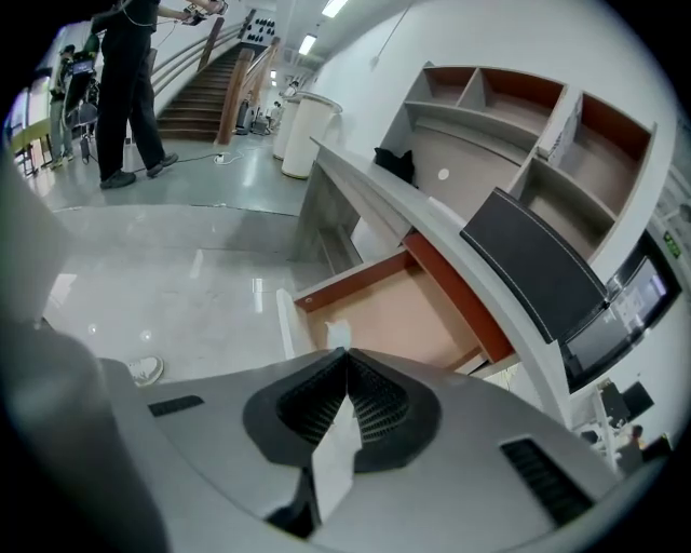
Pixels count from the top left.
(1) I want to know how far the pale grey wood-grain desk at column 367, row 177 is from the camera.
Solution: About 24.5 cm.
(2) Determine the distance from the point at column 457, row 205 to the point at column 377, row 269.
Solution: Roughly 51.5 cm.
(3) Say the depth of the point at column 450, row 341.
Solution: Its depth is about 20.7 cm.
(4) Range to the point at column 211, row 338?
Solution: Approximately 50.3 cm.
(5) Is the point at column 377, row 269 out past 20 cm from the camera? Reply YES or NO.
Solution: YES
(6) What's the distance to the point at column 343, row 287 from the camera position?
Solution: 27.1 cm, roughly.
